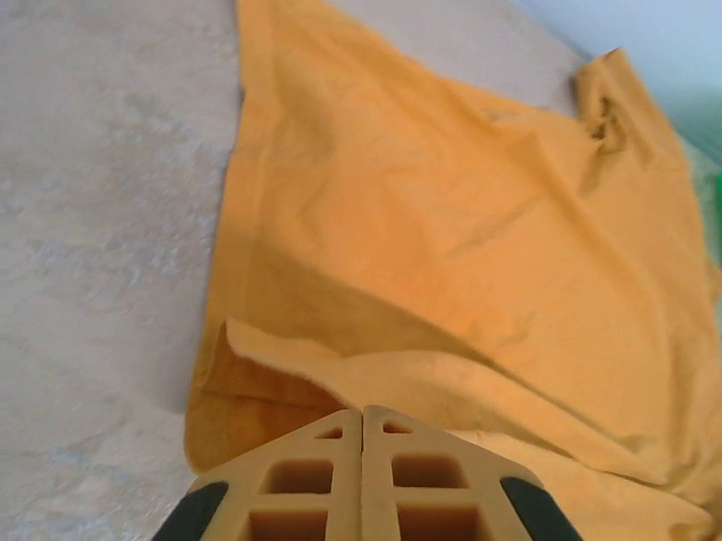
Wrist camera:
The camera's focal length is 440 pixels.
The point at (484, 389) or the point at (587, 324): which one is farther away from the camera? the point at (587, 324)
Which is closer: the point at (644, 103), the point at (184, 398)? the point at (184, 398)
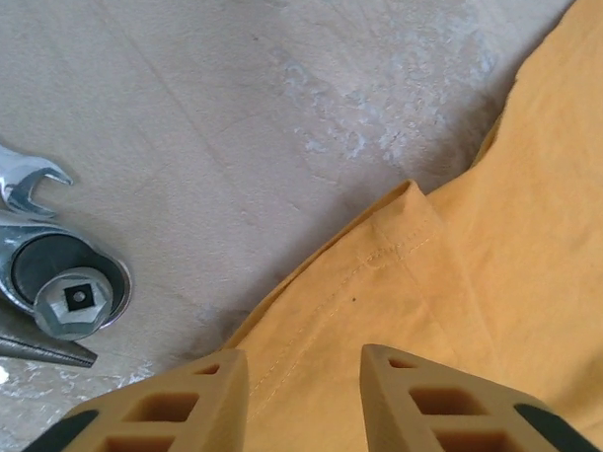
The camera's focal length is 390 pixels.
The point at (316, 176) or the point at (566, 247): which one is farther away from the camera? the point at (566, 247)
Which is closer: the point at (234, 259), the point at (582, 267)? the point at (234, 259)
